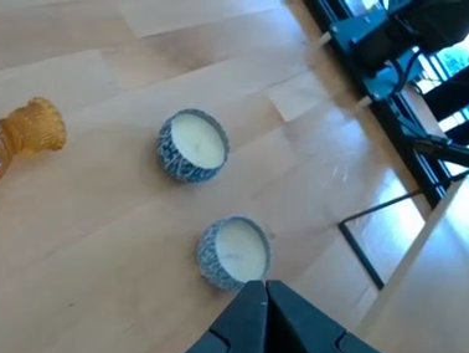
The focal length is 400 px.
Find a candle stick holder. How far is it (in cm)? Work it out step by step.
Location: (194, 141)
Edge pixels: (194, 110), (194, 182)
Size in pixels = 182 - 110 = 72 px
Physical size ≈ 6.5 cm
Depth = focal length · physical size / size in pixels = 400 · 6.5 / 72 = 36.1 cm
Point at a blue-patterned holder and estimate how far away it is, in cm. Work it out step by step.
Location: (186, 173)
Edge pixels: (194, 110), (194, 182)
Size in pixels = 182 - 110 = 72 px
Physical size ≈ 6.5 cm
Depth = focal length · physical size / size in pixels = 400 · 6.5 / 72 = 36.1 cm
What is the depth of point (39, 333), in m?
0.26
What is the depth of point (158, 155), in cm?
35.7
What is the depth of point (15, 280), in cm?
26.4
